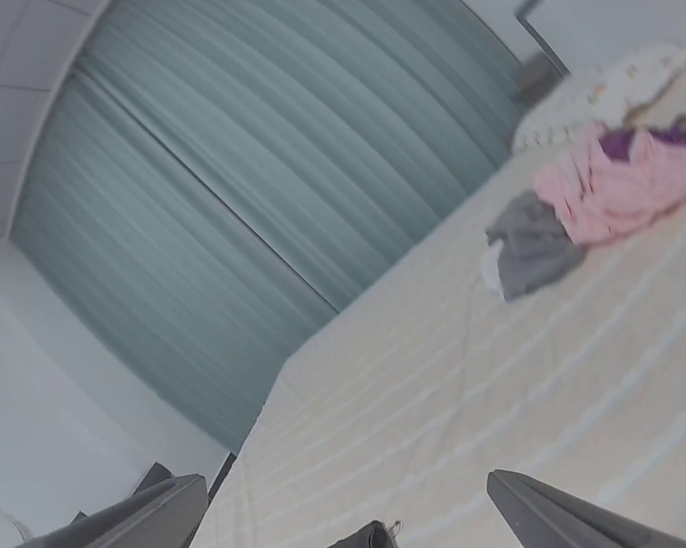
<question>Pixel column 179, row 124 is less than 80 cm from camera, true? Yes or no?</question>
<answer>No</answer>
<question>Say whether pixel column 351, row 320 is located less than 200 cm from the camera that shot this. Yes or no?</question>
<answer>Yes</answer>
<question>What's the straight distance from pixel column 319, row 352 over to pixel column 54, row 373? Measure in cm. Tell me briefly.</question>
<answer>My estimate is 214 cm.</answer>
<question>Guess how far pixel column 67, row 388 is from the lens. Measure in cm. Tell me briefly.</question>
<answer>About 174 cm from the camera.</answer>
